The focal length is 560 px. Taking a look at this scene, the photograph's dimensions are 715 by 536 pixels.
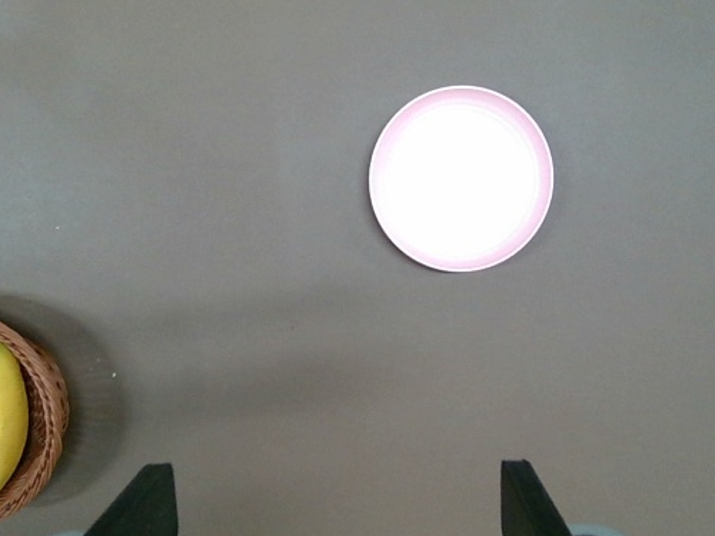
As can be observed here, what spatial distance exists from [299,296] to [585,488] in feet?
1.330

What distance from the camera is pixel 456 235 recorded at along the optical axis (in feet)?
1.982

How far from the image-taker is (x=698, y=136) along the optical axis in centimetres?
59.4

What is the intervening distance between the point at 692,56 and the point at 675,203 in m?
0.160

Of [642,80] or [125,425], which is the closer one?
[642,80]

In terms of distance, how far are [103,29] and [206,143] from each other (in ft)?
0.541

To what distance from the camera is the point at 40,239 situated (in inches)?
24.99

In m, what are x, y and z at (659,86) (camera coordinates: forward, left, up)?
(0.590, -0.331, 0.199)

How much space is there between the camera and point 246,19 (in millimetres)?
600

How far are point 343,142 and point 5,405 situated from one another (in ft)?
1.512

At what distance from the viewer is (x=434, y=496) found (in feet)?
2.130

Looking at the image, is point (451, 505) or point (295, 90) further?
point (451, 505)

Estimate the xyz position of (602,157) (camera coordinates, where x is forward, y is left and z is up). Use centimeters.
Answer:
(60.1, -27.1, 12.2)

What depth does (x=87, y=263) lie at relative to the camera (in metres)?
0.636

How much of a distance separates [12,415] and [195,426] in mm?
191

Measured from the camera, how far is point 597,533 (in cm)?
64.7

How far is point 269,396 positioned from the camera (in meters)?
0.644

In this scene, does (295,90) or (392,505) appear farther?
(392,505)

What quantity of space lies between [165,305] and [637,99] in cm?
57.4

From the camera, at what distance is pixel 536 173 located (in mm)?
587

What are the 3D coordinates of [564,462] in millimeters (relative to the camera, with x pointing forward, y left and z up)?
(639, -243, -229)
